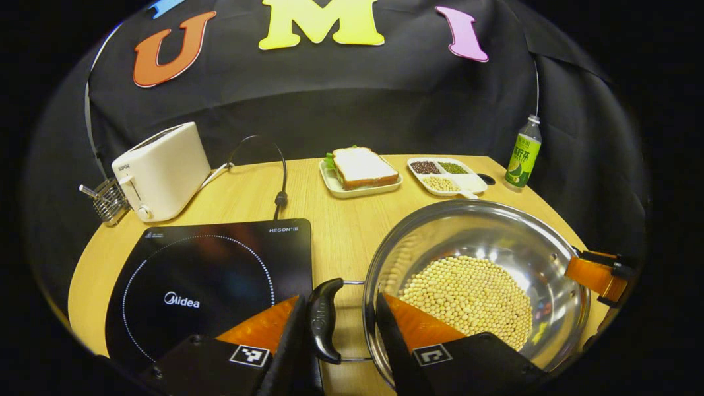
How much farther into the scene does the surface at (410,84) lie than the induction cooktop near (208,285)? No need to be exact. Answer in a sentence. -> The additional distance from the camera to the surface at (410,84), beyond the induction cooktop near (208,285), is 364 millimeters.
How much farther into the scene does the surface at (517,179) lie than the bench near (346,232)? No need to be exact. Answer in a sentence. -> The additional distance from the camera to the surface at (517,179), beyond the bench near (346,232), is 78 millimeters.
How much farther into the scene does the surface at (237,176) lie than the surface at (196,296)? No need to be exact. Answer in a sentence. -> The additional distance from the camera to the surface at (237,176), beyond the surface at (196,296), is 304 millimeters.
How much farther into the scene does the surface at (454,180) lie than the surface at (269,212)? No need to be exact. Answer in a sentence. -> The additional distance from the camera to the surface at (454,180), beyond the surface at (269,212), is 61 millimeters.
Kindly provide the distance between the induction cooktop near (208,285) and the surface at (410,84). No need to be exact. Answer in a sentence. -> The distance of the induction cooktop near (208,285) from the surface at (410,84) is about 666 millimeters.
